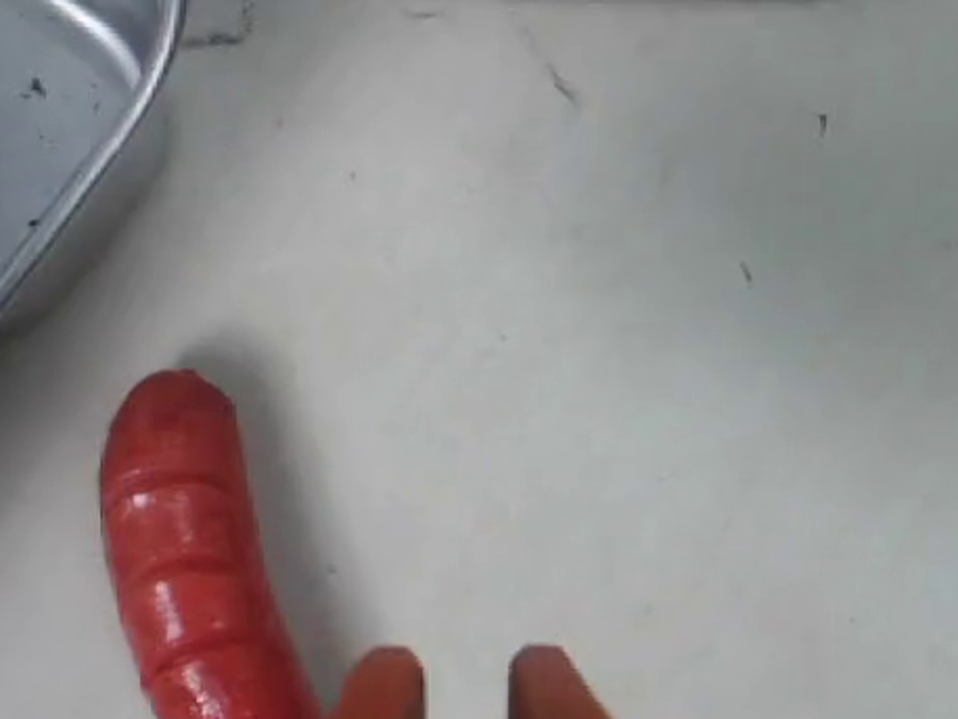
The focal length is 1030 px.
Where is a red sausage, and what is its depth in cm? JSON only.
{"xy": [187, 565], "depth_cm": 18.5}
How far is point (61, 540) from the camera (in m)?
0.21
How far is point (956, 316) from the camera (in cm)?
23.5
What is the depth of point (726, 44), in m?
0.23
